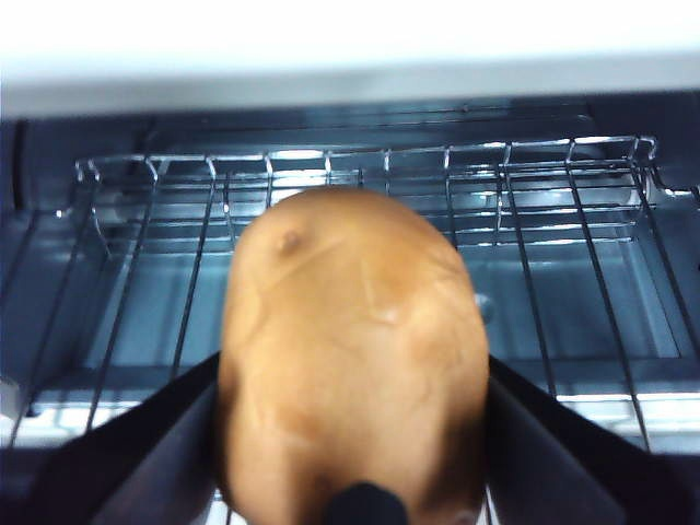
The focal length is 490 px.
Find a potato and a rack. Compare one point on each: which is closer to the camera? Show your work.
Potato: pixel (352, 350), depth ≈ 8.2 cm
Rack: pixel (447, 175), depth ≈ 23.2 cm
Comparison: 8.2 < 23.2
Closer to the camera: potato
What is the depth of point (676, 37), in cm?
7.1
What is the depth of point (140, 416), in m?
0.090
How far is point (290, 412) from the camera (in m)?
0.080
